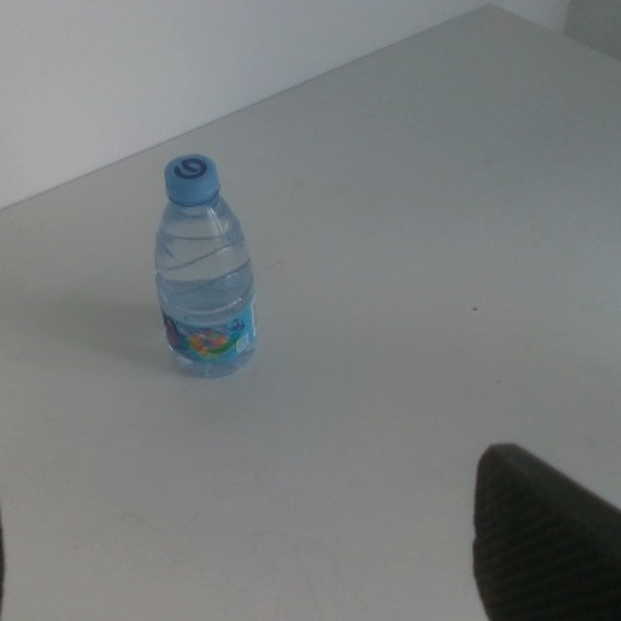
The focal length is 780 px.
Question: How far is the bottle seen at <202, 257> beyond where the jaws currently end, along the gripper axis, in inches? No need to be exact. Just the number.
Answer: 14

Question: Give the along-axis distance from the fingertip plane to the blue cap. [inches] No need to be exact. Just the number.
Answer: 14

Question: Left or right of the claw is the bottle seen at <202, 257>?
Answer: left

